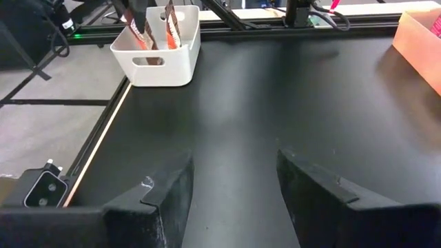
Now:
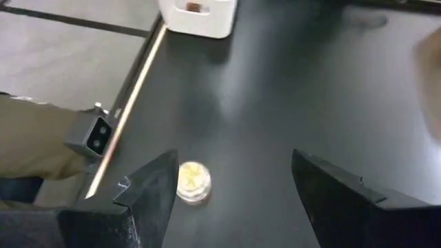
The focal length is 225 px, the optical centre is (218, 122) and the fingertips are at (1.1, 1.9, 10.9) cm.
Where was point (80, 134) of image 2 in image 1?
[21, 193]
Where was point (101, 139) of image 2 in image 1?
[49, 196]
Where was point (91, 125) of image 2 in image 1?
[36, 181]
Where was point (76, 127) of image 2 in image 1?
[18, 186]
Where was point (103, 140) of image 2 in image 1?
[52, 196]
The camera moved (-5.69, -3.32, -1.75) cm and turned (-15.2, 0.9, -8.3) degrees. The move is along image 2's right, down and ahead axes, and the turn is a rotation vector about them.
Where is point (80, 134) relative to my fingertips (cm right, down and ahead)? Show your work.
Same point in image 1: (21, 193)
Lens distortion: small
Corrected for the turn = (21, 193) rotated by (15.2, -0.9, 8.3) degrees = (17, 103)
Parallax in x = 17 − 80 = -63 px
Pixels from centre = 17 − 218 = -201 px
Depth = (focal length × move right − pixels from centre × move ahead) ÷ parallax = (225 × (-5.69) − (-201) × (-1.75)) ÷ (-63) = (-1280.25 − 351.75) ÷ (-63) = -1632 ÷ (-63) = 25.9 cm
Right of the camera = (x − centre x) × depth ÷ focal length = (80 − 218) × 25.9 ÷ 225 = -15.9 cm
Down from the camera = (y − centre y) × depth ÷ focal length = (134 − 122) × 25.9 ÷ 225 = 1.4 cm
Offset = (right, down, depth) − fingertips = (-15.9, 1.4, 25.9) − (1.1, 1.9, 10.9) = (-17.0, -0.5, 15.0) cm
Would closing now pinch that exact spot? no
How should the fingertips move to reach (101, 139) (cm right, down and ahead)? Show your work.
Same point in image 1: (49, 196)
Lens distortion: small
Corrected for the turn = (49, 196) rotated by (15.2, -0.9, 8.3) degrees = (45, 110)
Parallax in x = 45 − 101 = -56 px
Pixels from centre = 45 − 218 = -173 px
Depth = (focal length × move right − pixels from centre × move ahead) ÷ parallax = (225 × (-5.69) − (-173) × (-1.75)) ÷ (-56) = (-1280.25 − 302.75) ÷ (-56) = -1583 ÷ (-56) = 28.3 cm
Right of the camera = (x − centre x) × depth ÷ focal length = (101 − 218) × 28.3 ÷ 225 = -14.7 cm
Down from the camera = (y − centre y) × depth ÷ focal length = (139 − 122) × 28.3 ÷ 225 = 2.1 cm
Offset = (right, down, depth) − fingertips = (-14.7, 2.1, 28.3) − (1.1, 1.9, 10.9) = (-15.8, 0.2, 17.4) cm
Would closing now pinch that exact spot? no
